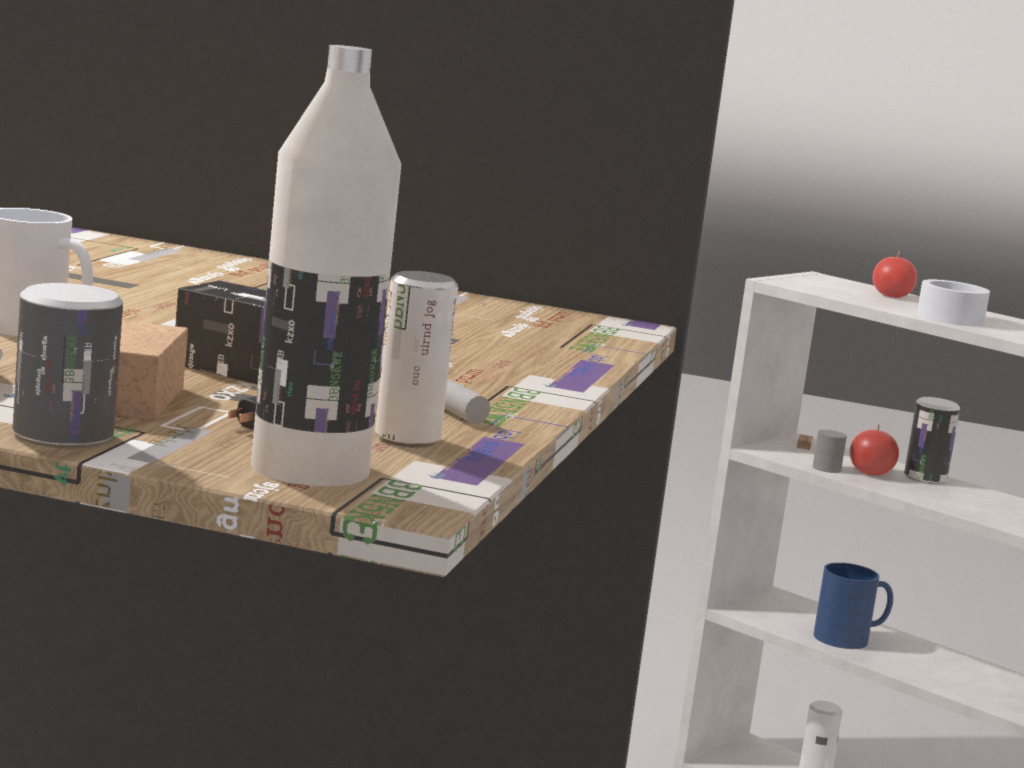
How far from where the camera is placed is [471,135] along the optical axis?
6.952ft

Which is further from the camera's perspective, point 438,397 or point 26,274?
point 26,274

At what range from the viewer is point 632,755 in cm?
305.4

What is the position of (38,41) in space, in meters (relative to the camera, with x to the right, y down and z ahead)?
(-0.571, -0.413, 2.237)

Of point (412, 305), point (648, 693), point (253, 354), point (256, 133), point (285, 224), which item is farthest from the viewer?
point (648, 693)

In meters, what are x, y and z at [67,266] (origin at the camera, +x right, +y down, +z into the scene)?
(-0.409, -0.108, 1.705)

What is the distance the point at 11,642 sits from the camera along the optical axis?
2.409 meters

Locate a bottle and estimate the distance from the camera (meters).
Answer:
(327, 284), 1.305 meters

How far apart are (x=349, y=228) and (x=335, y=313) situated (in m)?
0.061

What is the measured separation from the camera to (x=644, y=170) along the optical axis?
2.075m

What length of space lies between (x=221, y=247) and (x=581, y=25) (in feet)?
1.685

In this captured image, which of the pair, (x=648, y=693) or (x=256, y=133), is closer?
(x=256, y=133)

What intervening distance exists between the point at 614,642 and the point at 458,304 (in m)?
0.449

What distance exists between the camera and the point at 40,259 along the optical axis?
5.488 ft

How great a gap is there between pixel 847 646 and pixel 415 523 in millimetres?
1695

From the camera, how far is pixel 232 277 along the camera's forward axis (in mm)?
2078

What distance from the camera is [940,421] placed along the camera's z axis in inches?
109.95

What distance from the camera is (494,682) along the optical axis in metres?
2.242
